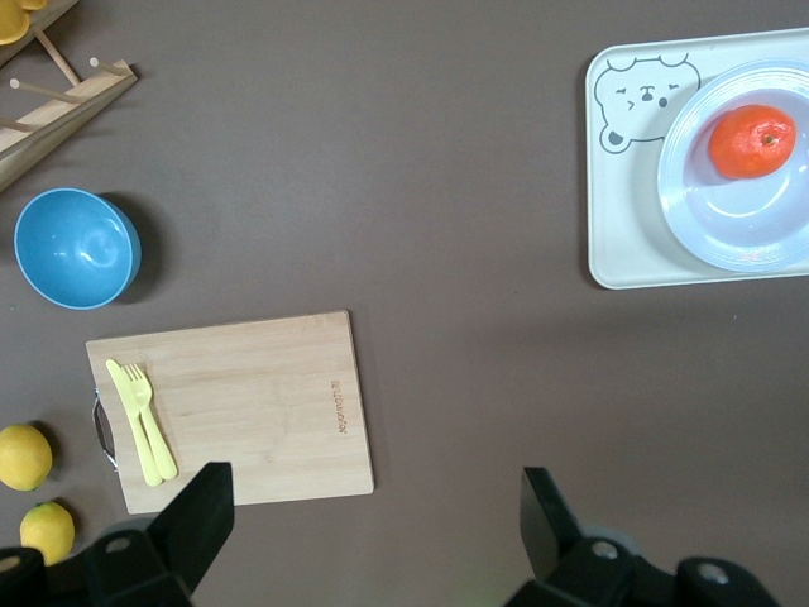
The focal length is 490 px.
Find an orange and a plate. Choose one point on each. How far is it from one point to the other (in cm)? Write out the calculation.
Orange: pixel (751, 142), depth ~ 50.2 cm
Plate: pixel (740, 224), depth ~ 56.2 cm
Gap in the image plane ~ 8.0 cm
Depth gap = 56.2 - 50.2 = 6.0 cm
Distance = sqrt(gap in the image plane**2 + depth gap**2) = sqrt(8.0**2 + 6.0**2) = 10.0 cm
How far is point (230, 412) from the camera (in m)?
0.61
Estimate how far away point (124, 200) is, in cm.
58.2
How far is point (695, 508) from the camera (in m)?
0.63
